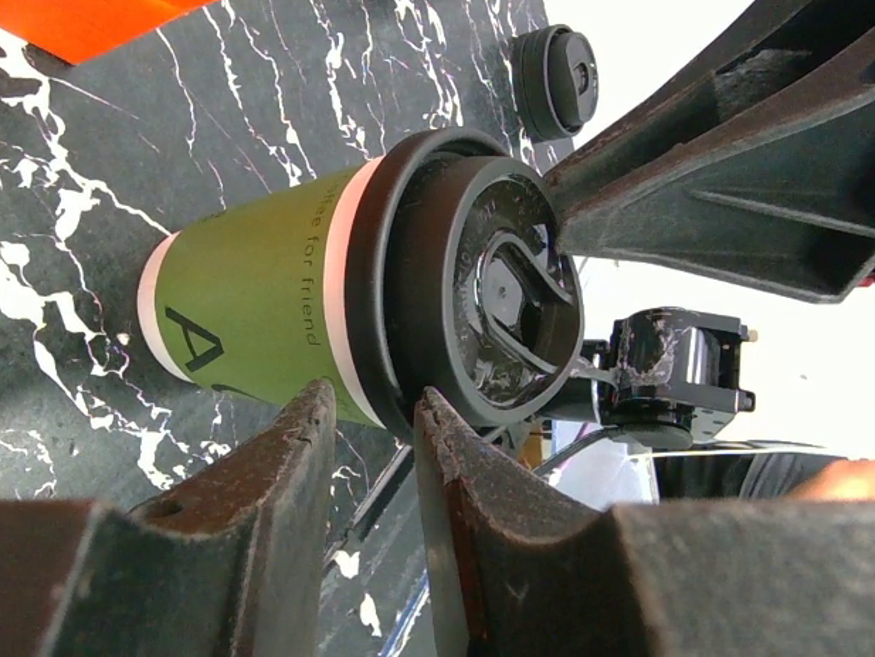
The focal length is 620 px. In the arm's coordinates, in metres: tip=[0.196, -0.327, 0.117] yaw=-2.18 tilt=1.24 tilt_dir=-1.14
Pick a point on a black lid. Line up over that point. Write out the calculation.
Black lid: at (482, 294)
Where the gripper would land: (371, 395)
Gap right in the image ≈ 0.018 m
Gap up in the image ≈ 0.025 m
Image right, in the arm's axes = (cos(yaw), sin(yaw)) = (cos(-2.18), sin(-2.18)) = (-0.572, -0.820)
Image up, in the arm's axes = (-sin(yaw), cos(yaw)) = (0.820, -0.572)
Move = gap right × image right + gap up × image up = 0.018 × (-0.572, -0.820) + 0.025 × (0.820, -0.572) = (0.010, -0.029) m
Target = tip + move = (0.196, -0.327) + (0.010, -0.029) = (0.206, -0.356) m
Distance to move = √(0.010² + (-0.029)²) = 0.031 m
Lined up before the move (within 0.02 m)? 0.031 ≥ 0.02, so no
